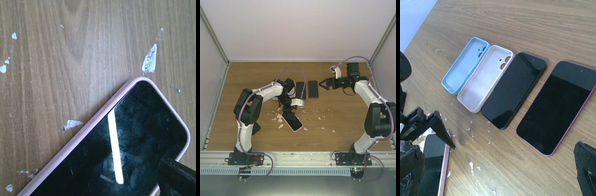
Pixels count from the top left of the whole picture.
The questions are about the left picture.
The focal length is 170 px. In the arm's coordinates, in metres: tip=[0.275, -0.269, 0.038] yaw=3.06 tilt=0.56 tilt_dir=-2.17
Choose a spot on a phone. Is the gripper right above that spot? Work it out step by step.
Phone: pixel (132, 144)
Where the gripper would land: (68, 160)
Offset right in the image ≈ 0.049 m
Offset up in the image ≈ 0.007 m
Image right, in the arm's axes = (cos(yaw), sin(yaw)) = (cos(3.06), sin(3.06)) = (-0.997, 0.082)
Image up, in the arm's axes = (-sin(yaw), cos(yaw)) = (-0.082, -0.997)
Move = offset right × image right + offset up × image up = 0.049 × (-0.997, 0.082) + 0.007 × (-0.082, -0.997) = (-0.049, -0.003) m
Target = tip + move = (0.275, -0.269) + (-0.049, -0.003) = (0.226, -0.272) m
Distance to move = √((-0.049)² + (-0.003)²) = 0.049 m
Lined up (within 0.02 m)? 0.049 ≥ 0.02, so no
